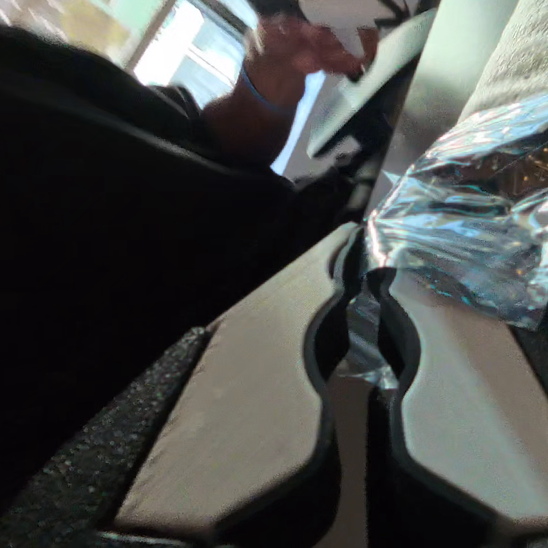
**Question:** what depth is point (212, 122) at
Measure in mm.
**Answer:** 532 mm.

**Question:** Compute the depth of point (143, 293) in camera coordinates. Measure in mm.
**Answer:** 391 mm.

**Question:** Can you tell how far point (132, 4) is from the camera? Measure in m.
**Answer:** 1.931 m.

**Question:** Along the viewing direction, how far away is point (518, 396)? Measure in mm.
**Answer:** 75 mm.

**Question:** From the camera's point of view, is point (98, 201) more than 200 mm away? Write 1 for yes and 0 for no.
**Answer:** 1

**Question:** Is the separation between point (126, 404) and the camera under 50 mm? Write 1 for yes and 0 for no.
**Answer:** 0

